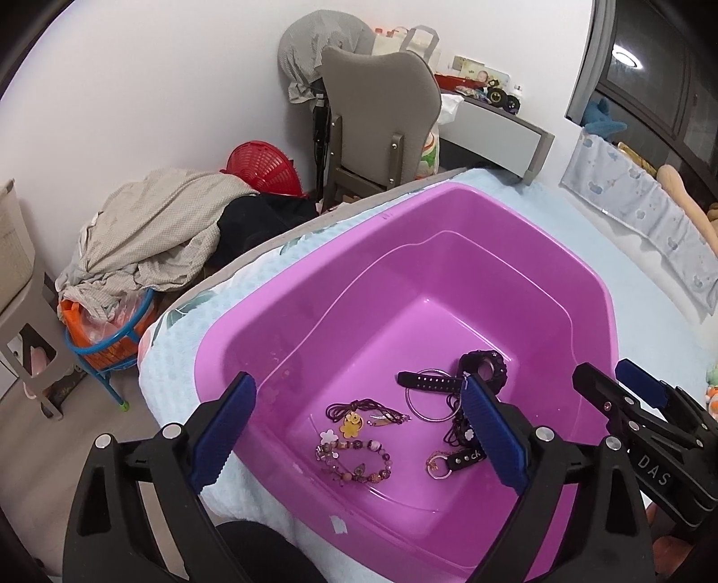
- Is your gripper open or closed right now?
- Open
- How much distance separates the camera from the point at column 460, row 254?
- 14.1 inches.
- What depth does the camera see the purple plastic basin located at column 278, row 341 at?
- 6.8 inches.
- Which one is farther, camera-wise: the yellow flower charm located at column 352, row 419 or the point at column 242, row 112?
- The point at column 242, row 112.
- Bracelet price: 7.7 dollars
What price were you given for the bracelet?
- 7.7 dollars
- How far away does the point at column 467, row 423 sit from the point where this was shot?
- 11.1 inches.
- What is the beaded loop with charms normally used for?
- Wearing as jewelry
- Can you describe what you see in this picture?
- A purple plastic basin holding a beaded bracelet, dark cords and black straps with metal rings sits on a pale blue bedcover, with a grey chair, a pile of cloth and a red basket in the background.
